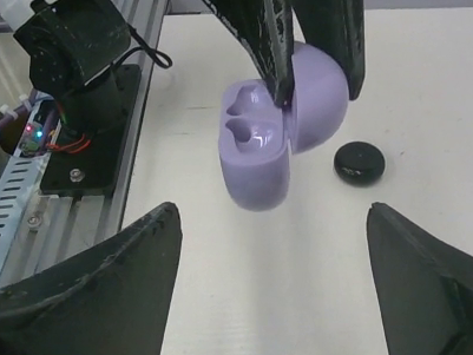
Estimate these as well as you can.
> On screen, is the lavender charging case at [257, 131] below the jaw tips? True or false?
False.
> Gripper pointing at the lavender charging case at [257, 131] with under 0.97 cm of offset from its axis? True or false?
False
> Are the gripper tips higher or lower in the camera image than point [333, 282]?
In the camera image, the gripper tips appear higher than point [333, 282].
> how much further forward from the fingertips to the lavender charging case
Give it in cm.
About 1.5 cm along the axis.
